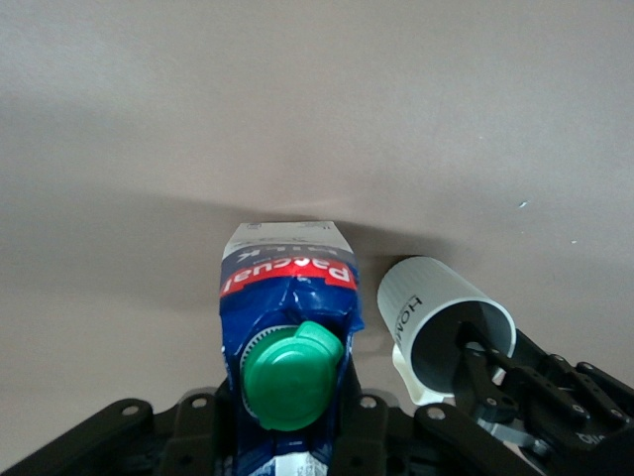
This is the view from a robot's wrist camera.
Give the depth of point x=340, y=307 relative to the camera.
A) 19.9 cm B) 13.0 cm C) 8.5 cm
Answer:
B
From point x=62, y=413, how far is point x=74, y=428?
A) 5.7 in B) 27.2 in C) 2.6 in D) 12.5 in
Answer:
D
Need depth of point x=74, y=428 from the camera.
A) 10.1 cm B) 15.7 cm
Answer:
A
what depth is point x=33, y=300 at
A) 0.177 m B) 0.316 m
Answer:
B
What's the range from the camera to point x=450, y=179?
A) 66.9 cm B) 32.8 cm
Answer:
B
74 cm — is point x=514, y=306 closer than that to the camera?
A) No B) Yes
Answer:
B
